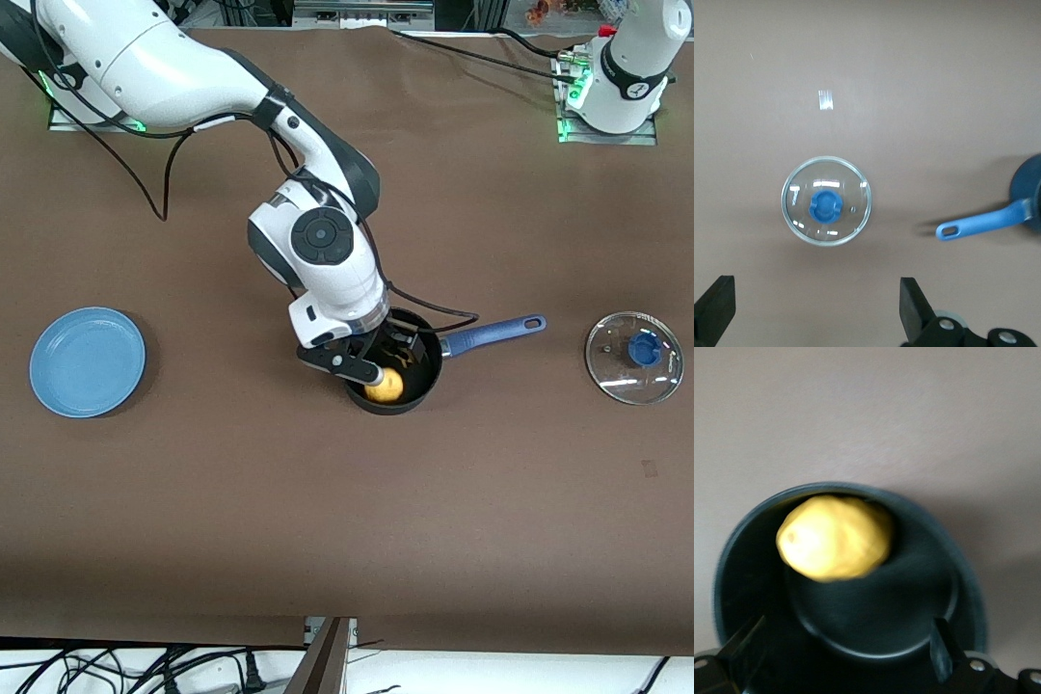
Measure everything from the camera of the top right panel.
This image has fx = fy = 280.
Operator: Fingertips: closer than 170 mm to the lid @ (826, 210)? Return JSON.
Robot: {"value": false}
